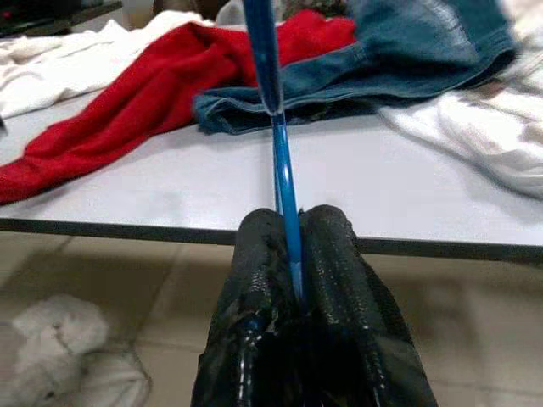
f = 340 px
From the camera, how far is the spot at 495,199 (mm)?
Somewhere near 243 millimetres.
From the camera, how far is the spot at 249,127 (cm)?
It's 35.4 centimetres away.
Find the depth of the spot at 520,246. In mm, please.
About 210 millimetres.
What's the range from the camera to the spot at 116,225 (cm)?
I'd say 25.3 centimetres.
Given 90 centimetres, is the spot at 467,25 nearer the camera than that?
yes
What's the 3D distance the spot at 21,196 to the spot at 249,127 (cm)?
21.4 centimetres or so.
